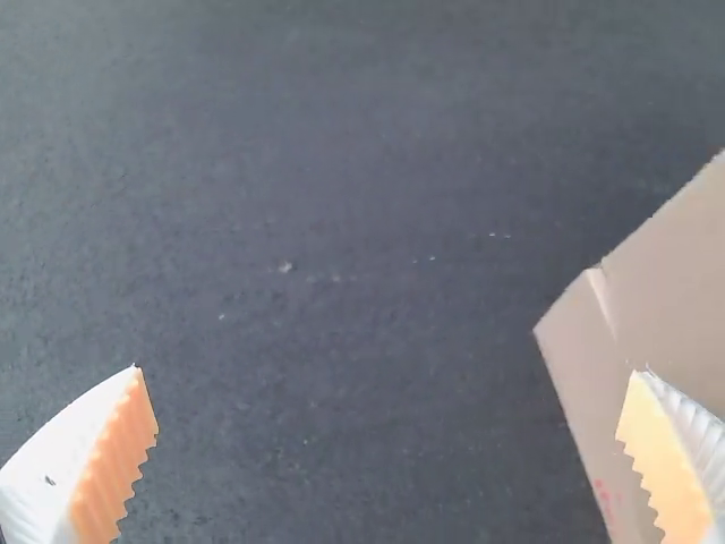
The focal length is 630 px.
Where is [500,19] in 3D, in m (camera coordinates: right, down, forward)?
(0.062, -0.150, 0.324)

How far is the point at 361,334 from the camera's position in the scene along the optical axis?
27.0 cm

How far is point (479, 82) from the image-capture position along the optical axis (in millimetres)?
310

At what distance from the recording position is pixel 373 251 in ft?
0.924

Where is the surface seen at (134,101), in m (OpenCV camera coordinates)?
(-0.144, -0.102, 0.310)

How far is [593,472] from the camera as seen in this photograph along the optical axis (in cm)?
24.3

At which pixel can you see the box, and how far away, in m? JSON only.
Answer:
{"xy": [656, 296], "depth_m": 0.163}

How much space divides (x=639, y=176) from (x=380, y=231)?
0.136m

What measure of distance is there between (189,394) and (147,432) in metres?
0.147

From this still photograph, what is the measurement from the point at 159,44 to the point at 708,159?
0.322 m

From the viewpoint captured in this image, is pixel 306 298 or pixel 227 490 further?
pixel 306 298

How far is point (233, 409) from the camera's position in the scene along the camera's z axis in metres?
0.261

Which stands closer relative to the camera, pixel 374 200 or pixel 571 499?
pixel 571 499

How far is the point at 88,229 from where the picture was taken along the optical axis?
0.287 m

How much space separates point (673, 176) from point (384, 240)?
0.156 metres

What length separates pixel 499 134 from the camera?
0.984ft

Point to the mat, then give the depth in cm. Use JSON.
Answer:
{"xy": [283, 171], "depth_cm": 29.4}

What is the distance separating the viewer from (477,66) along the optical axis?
0.313 m

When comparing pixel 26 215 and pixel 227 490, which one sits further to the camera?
pixel 26 215
